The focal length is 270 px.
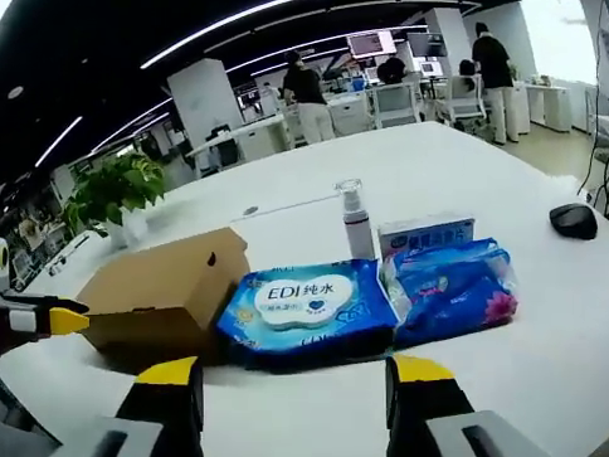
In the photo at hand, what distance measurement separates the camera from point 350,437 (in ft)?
0.53

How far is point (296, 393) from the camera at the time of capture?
0.21m

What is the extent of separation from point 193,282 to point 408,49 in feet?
12.24

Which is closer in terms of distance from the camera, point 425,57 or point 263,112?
point 425,57

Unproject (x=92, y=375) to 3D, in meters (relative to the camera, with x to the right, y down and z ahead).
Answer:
(-0.338, 0.231, 0.271)

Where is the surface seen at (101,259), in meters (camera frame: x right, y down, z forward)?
(-0.716, 0.100, 0.732)

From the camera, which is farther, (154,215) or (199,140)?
(199,140)

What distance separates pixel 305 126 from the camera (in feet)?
8.90

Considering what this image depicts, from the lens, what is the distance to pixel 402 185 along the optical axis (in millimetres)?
519

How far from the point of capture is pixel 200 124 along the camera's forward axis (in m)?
5.14

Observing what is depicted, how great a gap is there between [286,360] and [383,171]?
1.629 feet

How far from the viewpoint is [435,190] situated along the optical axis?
46.2 centimetres

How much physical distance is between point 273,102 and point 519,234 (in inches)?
216.10

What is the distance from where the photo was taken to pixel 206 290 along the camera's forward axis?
0.27m

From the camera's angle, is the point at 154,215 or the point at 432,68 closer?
the point at 154,215

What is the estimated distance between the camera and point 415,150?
689 mm

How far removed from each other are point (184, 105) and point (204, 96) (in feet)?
1.59

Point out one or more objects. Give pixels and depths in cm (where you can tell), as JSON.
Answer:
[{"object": "small spray bottle", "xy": [355, 220], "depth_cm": 28.6}, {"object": "black mouse", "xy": [574, 219]}, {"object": "wipes pack marked EDI", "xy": [301, 307], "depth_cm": 26.3}, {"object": "darker blue pack", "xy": [452, 287], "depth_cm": 21.3}, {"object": "blue-and-white carton", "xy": [427, 234], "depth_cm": 27.3}]
